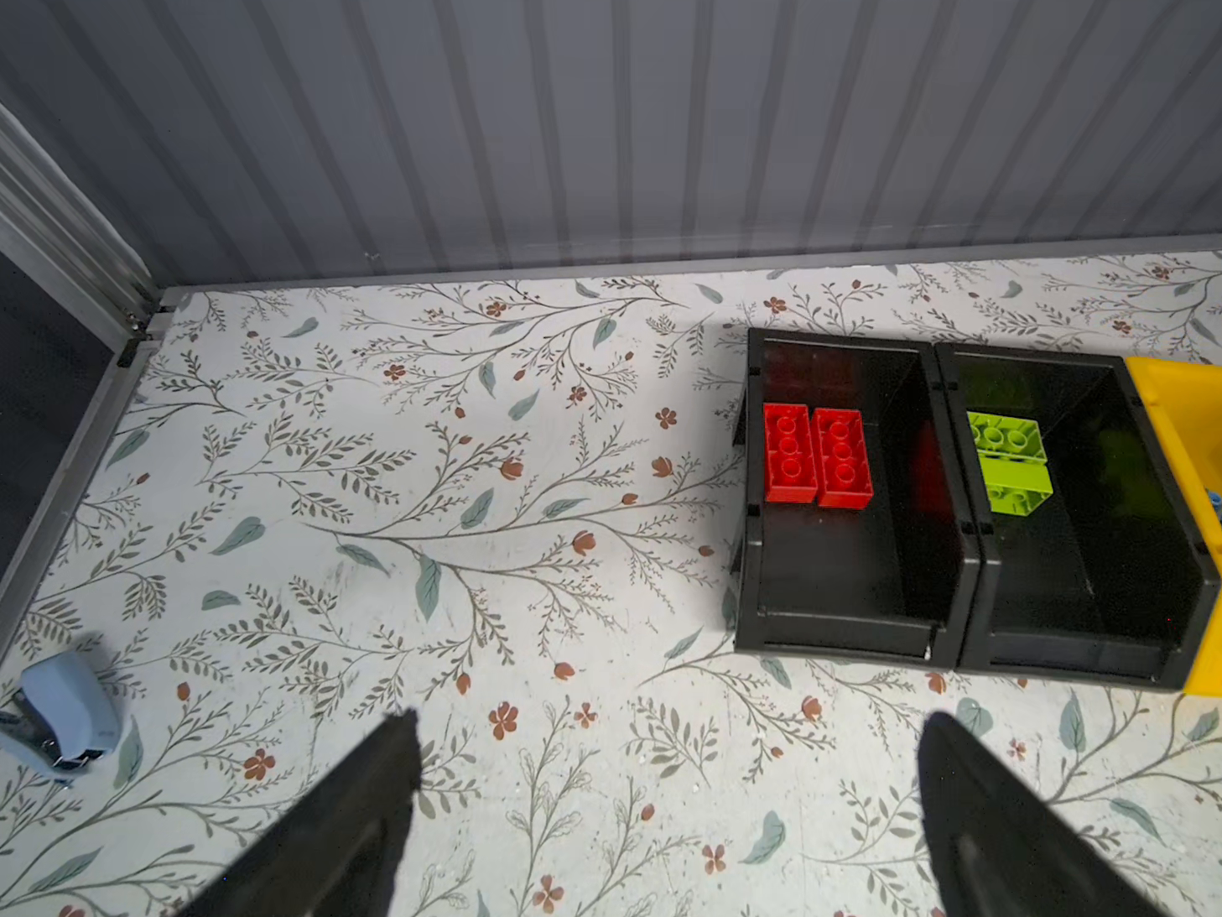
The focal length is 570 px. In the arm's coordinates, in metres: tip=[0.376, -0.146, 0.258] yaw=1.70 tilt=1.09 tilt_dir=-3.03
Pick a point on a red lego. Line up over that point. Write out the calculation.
Red lego: at (840, 429)
Going straight down, the gripper lands at: (649, 819)
Error right in the image ≈ 0.129 m
Error up in the image ≈ 0.205 m
Image right, in the arm's axes = (cos(yaw), sin(yaw)) = (cos(1.70), sin(1.70)) = (-0.129, 0.992)
Image up, in the arm's axes = (-sin(yaw), cos(yaw)) = (-0.992, -0.129)
Move = error right · image right + error up · image up = 0.129 · (-0.129, 0.992) + 0.205 · (-0.992, -0.129) = (-0.220, 0.102) m
Target = tip + move = (0.376, -0.146) + (-0.220, 0.102) = (0.156, -0.044) m
Distance to move = √((-0.220)² + 0.102²) = 0.242 m
Lined up to begin with (within 0.02 m)? 0.242 ≥ 0.02, so no
